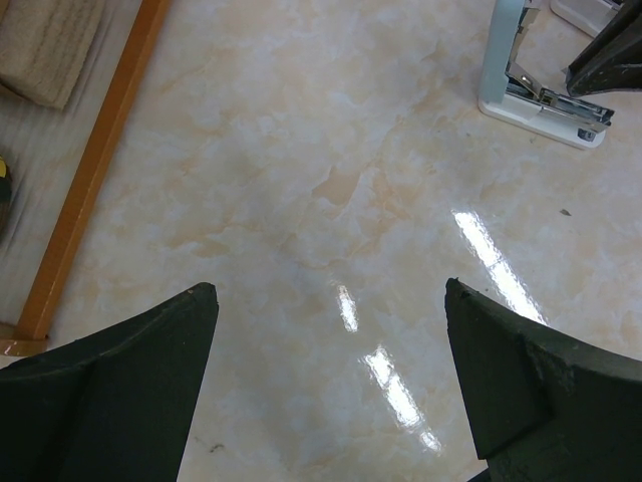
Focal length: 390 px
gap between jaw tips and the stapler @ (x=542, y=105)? 10.2 inches
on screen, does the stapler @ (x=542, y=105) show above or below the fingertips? above
